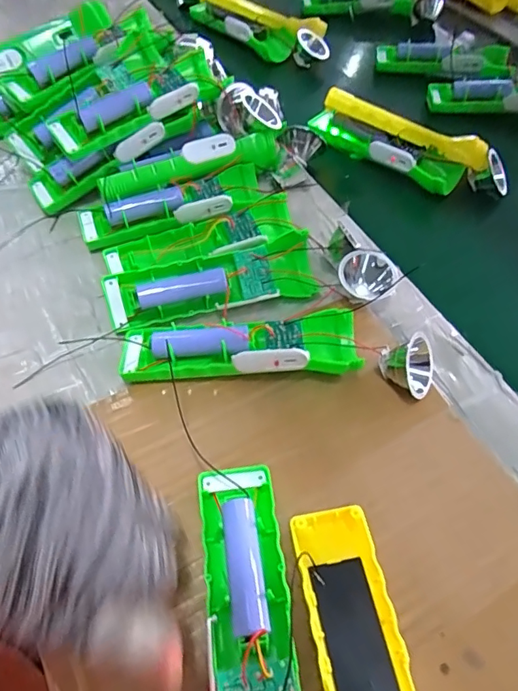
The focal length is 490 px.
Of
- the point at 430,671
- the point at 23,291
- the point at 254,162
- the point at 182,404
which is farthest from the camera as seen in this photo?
the point at 254,162

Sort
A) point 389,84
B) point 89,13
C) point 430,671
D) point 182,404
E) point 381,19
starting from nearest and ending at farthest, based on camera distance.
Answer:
1. point 430,671
2. point 182,404
3. point 89,13
4. point 389,84
5. point 381,19

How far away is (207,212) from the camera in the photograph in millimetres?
419

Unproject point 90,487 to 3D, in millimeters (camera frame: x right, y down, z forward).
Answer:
(-63, 53, 184)

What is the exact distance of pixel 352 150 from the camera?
510 mm

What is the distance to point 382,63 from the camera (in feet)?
1.986

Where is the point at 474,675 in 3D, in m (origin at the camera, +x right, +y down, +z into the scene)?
(0.110, 0.168, 0.252)

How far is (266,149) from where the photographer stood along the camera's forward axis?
17.70 inches

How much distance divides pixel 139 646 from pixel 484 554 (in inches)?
7.92

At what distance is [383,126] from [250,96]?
130 mm

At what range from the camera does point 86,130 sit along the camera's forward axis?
407mm

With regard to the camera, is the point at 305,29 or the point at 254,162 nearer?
the point at 254,162

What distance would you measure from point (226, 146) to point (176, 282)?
15.4 cm

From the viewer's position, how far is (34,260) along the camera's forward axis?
41.1 centimetres

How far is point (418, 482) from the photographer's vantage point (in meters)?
0.309

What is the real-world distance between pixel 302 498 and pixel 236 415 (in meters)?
0.069

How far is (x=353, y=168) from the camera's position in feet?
1.714

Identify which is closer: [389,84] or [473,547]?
[473,547]

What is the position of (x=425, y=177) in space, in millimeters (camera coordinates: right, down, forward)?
(159, -161, 473)

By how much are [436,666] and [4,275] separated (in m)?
0.400

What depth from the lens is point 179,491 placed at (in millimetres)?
302

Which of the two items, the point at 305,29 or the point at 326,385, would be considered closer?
the point at 326,385

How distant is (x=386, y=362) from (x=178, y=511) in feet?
0.553
